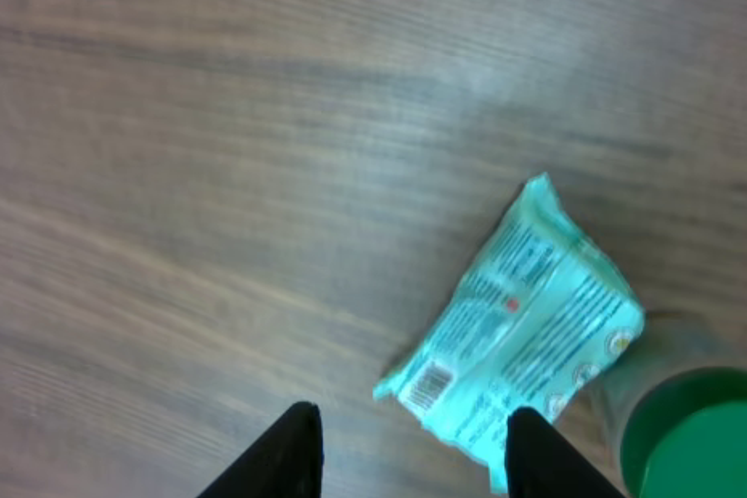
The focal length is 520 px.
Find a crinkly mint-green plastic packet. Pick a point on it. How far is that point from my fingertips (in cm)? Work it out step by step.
Where the fingertips would meet: at (418, 431), depth ≈ 9.5 cm
Crinkly mint-green plastic packet: at (540, 322), depth ≈ 21.7 cm
Ahead = object depth - fingertip depth = 21.7 - 9.5 = 12.2 cm
Right of the fingertips ≈ 5.1 cm
Down from the fingertips ≈ -0.1 cm
Straight-line distance = √(ahead² + right² + down²) = √(12.2² + 5.1² + (-0.1)²) = 13.2 cm
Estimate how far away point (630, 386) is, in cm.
20.2
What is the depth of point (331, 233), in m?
0.252
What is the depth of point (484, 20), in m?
0.226
